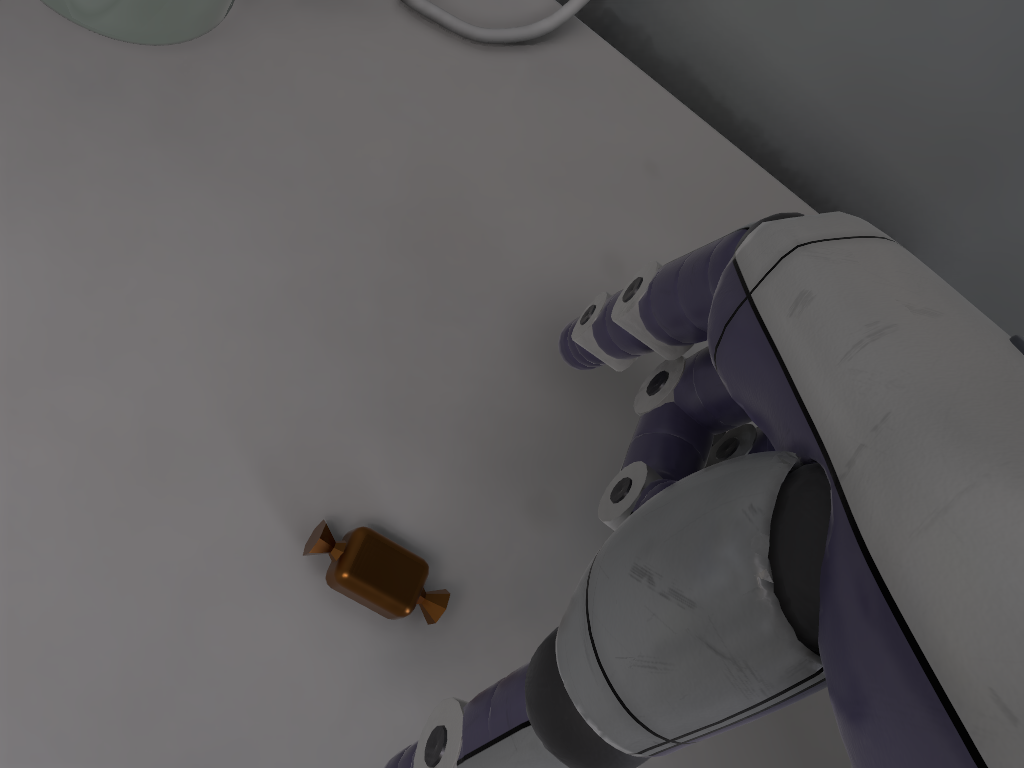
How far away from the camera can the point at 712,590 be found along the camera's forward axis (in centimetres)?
9.7

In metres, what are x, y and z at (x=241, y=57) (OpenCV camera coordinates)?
(-0.092, -0.111, 0.291)

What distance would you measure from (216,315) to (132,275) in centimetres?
2.6

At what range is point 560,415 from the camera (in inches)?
12.48

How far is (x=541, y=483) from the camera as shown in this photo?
0.992 ft

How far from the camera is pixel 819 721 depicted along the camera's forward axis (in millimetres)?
339

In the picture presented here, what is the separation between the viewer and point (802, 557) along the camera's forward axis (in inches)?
3.64

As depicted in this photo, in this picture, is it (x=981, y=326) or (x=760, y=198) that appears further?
(x=760, y=198)

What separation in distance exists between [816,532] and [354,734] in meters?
0.186

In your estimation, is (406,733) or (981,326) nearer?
(981,326)

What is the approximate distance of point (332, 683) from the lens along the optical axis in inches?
9.50

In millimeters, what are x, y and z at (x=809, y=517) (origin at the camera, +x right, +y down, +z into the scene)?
(33, 15, 94)

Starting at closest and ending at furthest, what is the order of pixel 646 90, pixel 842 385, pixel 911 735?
pixel 911 735, pixel 842 385, pixel 646 90

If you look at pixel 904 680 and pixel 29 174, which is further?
pixel 29 174

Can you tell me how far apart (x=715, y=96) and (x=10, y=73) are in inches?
13.10

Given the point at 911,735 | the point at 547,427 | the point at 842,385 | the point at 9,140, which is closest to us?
the point at 911,735

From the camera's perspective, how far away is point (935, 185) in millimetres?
463

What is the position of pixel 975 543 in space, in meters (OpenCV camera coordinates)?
(0.041, 0.014, 0.075)

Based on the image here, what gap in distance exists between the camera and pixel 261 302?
0.266 meters

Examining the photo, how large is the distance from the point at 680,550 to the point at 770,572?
0.035ft

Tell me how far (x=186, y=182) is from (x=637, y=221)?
0.628 feet

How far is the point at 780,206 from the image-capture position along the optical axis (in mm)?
440

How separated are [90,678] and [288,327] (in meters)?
0.113
